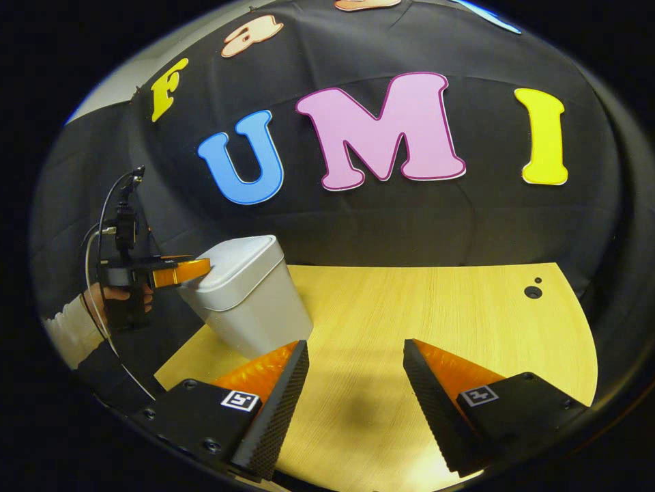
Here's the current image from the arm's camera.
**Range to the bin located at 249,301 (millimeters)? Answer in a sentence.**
The bin located at 249,301 is at a depth of 393 mm.

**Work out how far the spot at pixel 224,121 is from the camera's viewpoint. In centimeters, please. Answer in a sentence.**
The depth of the spot at pixel 224,121 is 53.2 cm.

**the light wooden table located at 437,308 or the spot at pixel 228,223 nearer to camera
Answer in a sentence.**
Depth-wise, of the light wooden table located at 437,308 and the spot at pixel 228,223, the nearer is the light wooden table located at 437,308.

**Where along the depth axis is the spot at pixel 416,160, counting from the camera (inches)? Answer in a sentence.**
From the lens, the spot at pixel 416,160 is about 18.0 in away.

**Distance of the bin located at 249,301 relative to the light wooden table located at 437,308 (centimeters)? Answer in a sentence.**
Measured point to point, the light wooden table located at 437,308 and the bin located at 249,301 are 45.3 cm apart.

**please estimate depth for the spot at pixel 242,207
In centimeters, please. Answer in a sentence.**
The distance between the lens and the spot at pixel 242,207 is 72.9 cm.

